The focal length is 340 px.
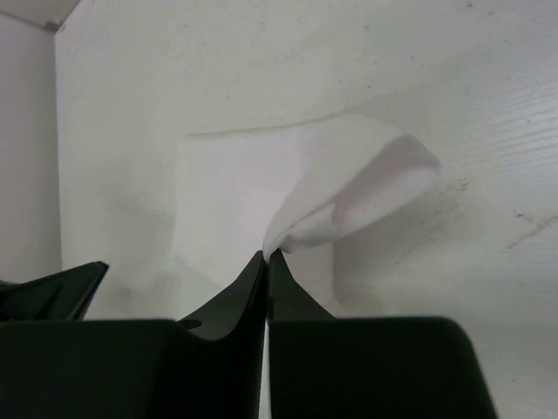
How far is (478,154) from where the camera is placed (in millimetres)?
213

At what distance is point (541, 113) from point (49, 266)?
0.88 m

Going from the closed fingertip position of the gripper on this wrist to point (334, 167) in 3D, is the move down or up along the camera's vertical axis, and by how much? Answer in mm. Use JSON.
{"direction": "up", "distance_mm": 56}

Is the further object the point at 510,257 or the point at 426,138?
the point at 426,138

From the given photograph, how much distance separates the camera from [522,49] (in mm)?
197

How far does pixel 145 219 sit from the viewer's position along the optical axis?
1.569 ft

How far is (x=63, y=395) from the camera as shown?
0.098ft

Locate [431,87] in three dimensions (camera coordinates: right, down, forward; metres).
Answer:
(0.102, -0.085, 0.231)

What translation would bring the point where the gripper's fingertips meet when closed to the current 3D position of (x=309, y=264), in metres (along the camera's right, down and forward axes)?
(0.030, 0.025, 0.145)

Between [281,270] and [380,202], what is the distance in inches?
6.10

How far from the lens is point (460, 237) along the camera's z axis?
220mm

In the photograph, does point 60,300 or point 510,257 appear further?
point 60,300

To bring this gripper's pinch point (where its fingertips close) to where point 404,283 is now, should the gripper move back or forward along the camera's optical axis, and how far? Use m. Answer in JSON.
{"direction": "forward", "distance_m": 0.095}

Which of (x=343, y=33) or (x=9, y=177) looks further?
(x=9, y=177)

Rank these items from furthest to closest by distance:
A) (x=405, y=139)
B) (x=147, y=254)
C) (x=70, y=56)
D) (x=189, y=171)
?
1. (x=70, y=56)
2. (x=147, y=254)
3. (x=189, y=171)
4. (x=405, y=139)

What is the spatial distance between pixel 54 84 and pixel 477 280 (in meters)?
0.93

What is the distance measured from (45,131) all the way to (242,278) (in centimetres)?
85.7

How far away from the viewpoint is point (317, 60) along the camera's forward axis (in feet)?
0.95

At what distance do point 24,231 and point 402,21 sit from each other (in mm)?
806

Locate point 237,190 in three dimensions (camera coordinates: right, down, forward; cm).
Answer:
(-4.4, -2.3, 35.5)

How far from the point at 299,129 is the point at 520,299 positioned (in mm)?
204

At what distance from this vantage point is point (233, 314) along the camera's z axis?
81 millimetres

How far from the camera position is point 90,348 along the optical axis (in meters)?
0.03

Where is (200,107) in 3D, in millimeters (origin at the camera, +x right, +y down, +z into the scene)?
(-93, -121, 396)

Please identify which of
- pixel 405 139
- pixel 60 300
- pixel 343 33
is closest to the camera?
pixel 405 139

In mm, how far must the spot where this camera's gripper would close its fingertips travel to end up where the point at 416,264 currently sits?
135

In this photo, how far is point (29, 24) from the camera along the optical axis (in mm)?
755
